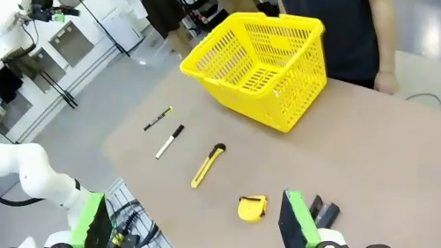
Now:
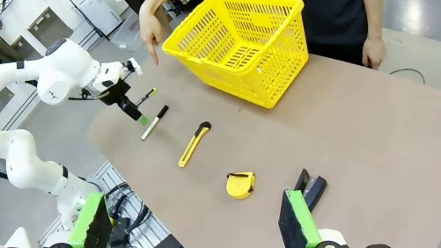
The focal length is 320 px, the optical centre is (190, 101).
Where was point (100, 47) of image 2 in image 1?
[120, 62]
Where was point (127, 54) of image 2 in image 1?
[146, 71]
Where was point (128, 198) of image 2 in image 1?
[139, 215]
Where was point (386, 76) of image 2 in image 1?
[402, 101]
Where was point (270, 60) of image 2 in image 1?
[288, 83]
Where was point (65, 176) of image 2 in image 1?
[77, 188]
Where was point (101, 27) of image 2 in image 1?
[122, 43]
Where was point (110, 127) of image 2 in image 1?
[125, 144]
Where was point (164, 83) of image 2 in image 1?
[180, 102]
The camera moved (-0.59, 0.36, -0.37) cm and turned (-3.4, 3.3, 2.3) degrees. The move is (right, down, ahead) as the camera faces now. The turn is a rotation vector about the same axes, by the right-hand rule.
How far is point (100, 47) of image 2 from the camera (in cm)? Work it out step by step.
Match in image 1: (120, 62)
Lens distortion: small
With the camera's turn undone = (120, 62) rotated by (3.4, -3.3, -2.3) degrees = (98, 45)
Shift in x = 98 − 100 = -2 px, too small to triangulate
Depth by eye ≈ 418.7 cm
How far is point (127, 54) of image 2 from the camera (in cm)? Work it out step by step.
Match in image 1: (146, 71)
Lens distortion: small
With the camera's turn undone = (146, 71) rotated by (3.4, -3.3, -2.3) degrees = (125, 54)
Shift in x = 125 − 127 = -2 px, too small to triangulate
Depth by eye ≈ 354.3 cm
